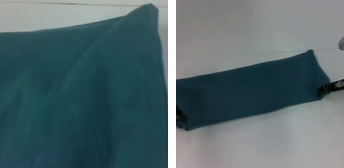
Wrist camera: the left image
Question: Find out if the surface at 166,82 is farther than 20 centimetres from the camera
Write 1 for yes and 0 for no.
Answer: 1

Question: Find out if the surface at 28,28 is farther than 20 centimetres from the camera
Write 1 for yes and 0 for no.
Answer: 1

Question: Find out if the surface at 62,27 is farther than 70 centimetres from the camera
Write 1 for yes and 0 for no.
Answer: 0

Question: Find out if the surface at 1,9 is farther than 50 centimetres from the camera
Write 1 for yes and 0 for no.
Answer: 0

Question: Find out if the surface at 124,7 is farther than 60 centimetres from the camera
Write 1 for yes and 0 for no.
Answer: 0

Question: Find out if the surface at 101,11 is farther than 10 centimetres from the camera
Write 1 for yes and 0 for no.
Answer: 1

